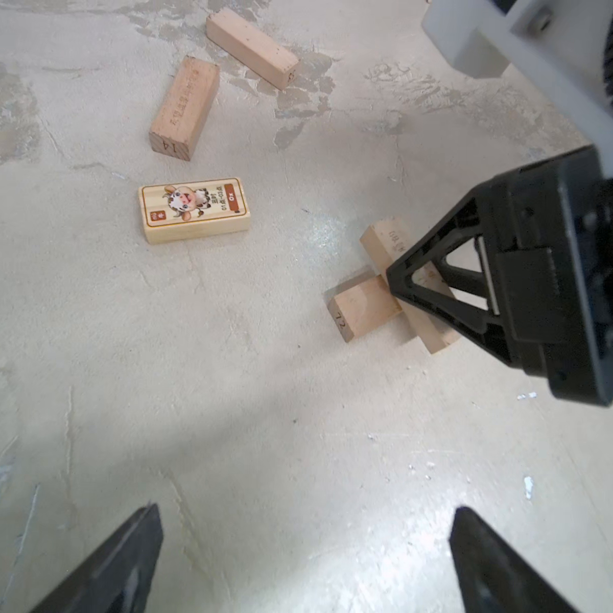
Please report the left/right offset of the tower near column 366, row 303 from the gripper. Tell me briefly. 1.4 inches right or so.
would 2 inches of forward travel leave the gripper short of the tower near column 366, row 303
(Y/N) Y
